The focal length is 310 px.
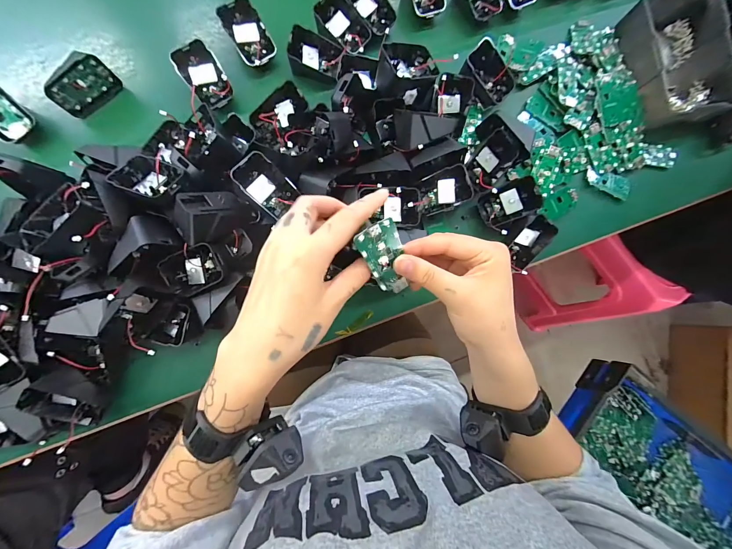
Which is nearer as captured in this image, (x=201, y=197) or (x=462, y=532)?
(x=462, y=532)

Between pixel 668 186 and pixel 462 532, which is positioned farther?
pixel 668 186

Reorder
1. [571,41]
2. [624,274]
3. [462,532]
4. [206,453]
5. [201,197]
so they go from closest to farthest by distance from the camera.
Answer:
[462,532], [206,453], [201,197], [571,41], [624,274]

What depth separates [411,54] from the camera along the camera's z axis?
34.5 cm

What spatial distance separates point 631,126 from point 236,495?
2.105 feet

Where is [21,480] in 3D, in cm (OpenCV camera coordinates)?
(-48.7, 29.1, 43.7)

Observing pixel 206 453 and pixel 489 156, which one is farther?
pixel 489 156

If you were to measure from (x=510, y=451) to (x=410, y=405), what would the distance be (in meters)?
0.115

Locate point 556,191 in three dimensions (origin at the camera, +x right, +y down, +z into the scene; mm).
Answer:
(250, -108, 404)

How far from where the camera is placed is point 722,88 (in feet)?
1.387

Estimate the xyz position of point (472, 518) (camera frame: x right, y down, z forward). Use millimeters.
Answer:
(71, 164, 207)

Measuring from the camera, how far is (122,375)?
34.4 centimetres

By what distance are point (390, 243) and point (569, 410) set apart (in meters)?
0.607

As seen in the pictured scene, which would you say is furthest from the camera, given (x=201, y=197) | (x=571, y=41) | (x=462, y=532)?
(x=571, y=41)

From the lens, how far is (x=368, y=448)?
1.057 ft

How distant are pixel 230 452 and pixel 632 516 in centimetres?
31.5

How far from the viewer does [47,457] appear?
1.508ft

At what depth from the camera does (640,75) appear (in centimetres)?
41.4

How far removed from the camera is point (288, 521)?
216mm

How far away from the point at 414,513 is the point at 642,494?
0.637 meters

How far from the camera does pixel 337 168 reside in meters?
0.343

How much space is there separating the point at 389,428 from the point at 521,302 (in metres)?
0.961

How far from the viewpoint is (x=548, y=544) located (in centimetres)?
19.1
